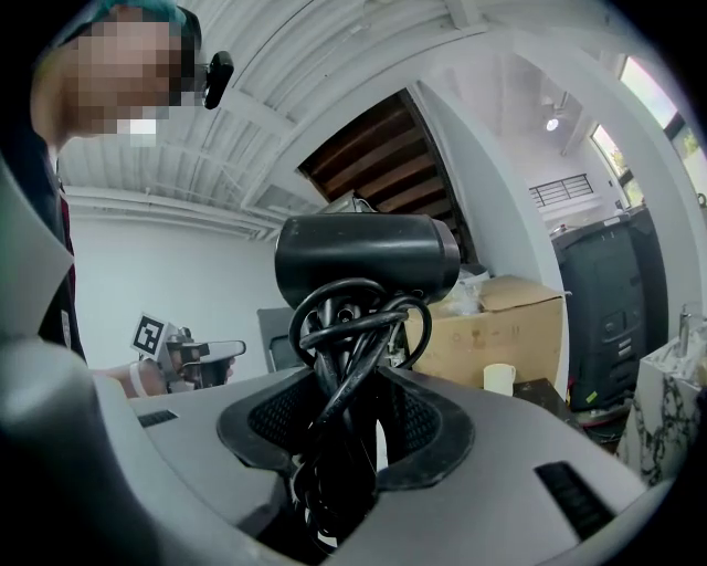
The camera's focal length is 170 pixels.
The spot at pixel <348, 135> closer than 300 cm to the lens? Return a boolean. true
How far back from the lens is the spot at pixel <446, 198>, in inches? approx. 62.8 in
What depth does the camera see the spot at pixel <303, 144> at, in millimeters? approx. 1163 mm
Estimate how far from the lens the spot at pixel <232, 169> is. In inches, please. approx. 52.3 in
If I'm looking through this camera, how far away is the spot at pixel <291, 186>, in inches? approx. 63.6 in
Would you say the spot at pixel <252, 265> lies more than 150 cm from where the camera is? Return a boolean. true
